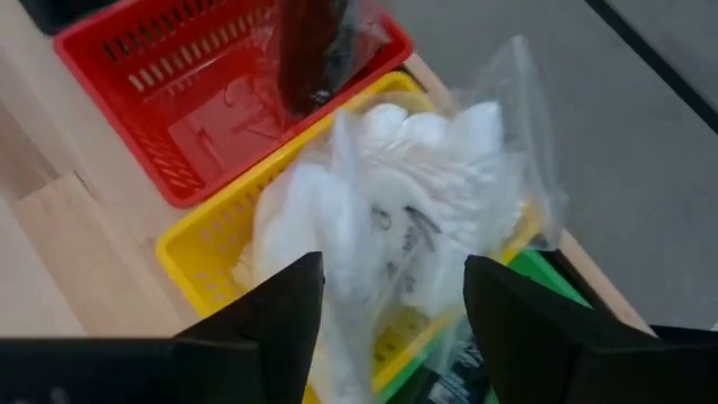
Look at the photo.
### Please identify which of the point at x=392, y=208 and the yellow tray at x=213, y=253 is nearest the camera.
point at x=392, y=208

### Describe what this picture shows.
A dark two-fingered gripper is above a row of red, yellow and green baskets, with a clear bag of white, soft-looking items in the yellow one.

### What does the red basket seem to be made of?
It seems to be made of plastic.

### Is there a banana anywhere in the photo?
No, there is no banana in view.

